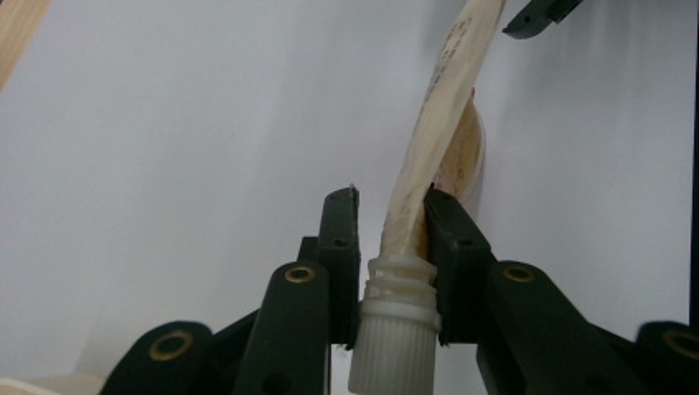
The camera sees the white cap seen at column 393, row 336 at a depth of 2.9 inches.
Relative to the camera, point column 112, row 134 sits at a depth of 10.4 inches.
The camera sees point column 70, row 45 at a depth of 11.5 inches.
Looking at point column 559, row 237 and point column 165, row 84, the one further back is point column 165, row 84.
